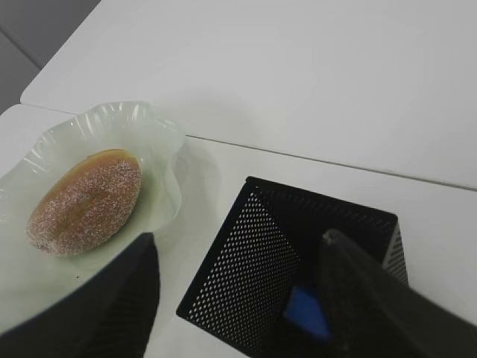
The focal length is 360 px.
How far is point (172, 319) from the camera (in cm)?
27.3
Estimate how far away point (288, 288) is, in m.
0.237
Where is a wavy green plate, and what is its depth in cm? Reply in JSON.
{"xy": [160, 142], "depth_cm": 34.4}
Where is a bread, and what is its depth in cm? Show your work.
Pixel: (86, 202)
Opposite edges: (43, 251), (135, 158)
Size in the image = √((135 − 43)² + (251 − 158)²) = 131 px
True size ≈ 11.1 cm
Depth = focal length × true size / size in the image = 360 × 11.1 / 131 = 30.5 cm
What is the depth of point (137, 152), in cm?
37.4
